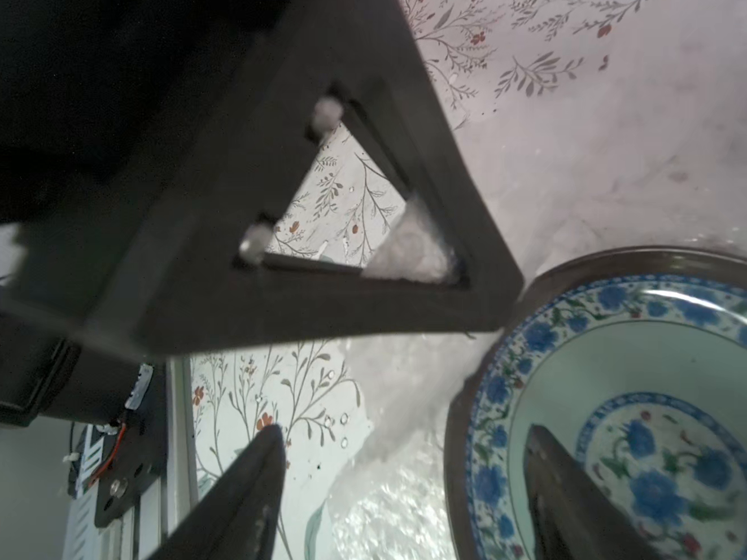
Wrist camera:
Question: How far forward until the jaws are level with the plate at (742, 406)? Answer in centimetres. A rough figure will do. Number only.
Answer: 3

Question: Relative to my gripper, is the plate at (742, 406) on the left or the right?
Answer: right

